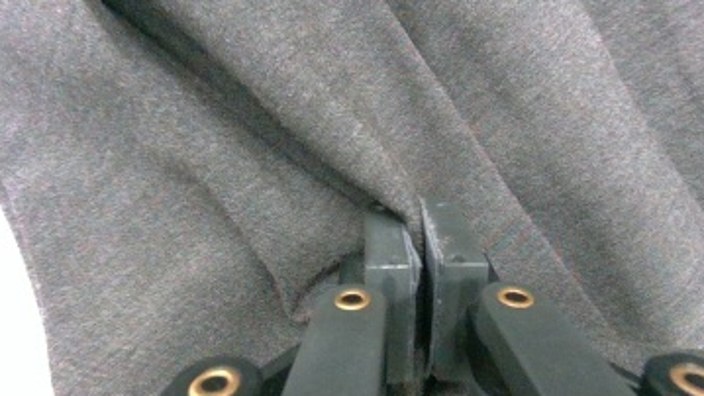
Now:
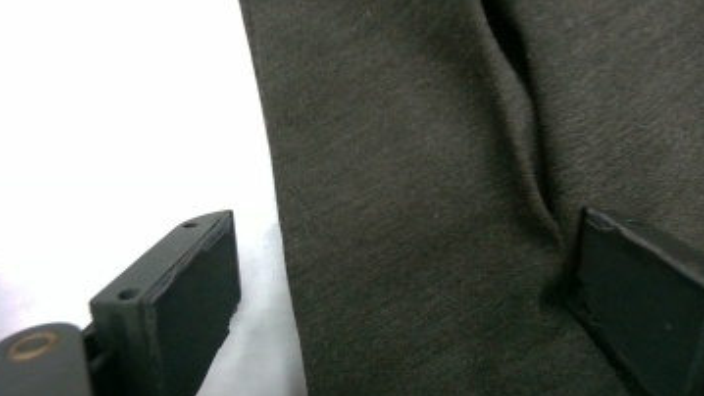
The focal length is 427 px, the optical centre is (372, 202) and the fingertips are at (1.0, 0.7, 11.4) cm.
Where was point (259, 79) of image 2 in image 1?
[24, 244]
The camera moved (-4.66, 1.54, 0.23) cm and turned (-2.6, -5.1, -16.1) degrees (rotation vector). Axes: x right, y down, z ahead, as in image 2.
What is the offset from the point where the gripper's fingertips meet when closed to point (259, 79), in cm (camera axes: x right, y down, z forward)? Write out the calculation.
Same point in image 1: (24, 244)
Lens distortion: small
Corrected for the turn = (24, 244) rotated by (2.6, 5.1, 16.1) degrees = (87, 136)
Shift in x = 87 − 259 = -172 px
Pixels from centre = 87 − 372 = -285 px
Depth = (focal length × move right − pixels from centre × move ahead) ÷ shift = (427 × (-4.66) − (-285) × 0.23) ÷ (-172) = (-1989.82 − (-65.55)) ÷ (-172) = -1924.27 ÷ (-172) = 11.2 cm
Right of the camera = (x − centre x) × depth ÷ focal length = (259 − 372) × 11.2 ÷ 427 = -3.0 cm
Down from the camera = (y − centre y) × depth ÷ focal length = (79 − 202) × 11.2 ÷ 427 = -3.2 cm
Offset = (right, down, depth) − fingertips = (-3.0, -3.2, 11.2) − (1.0, 0.7, 11.4) = (-4.0, -3.9, -0.2) cm
Between the fingers? no
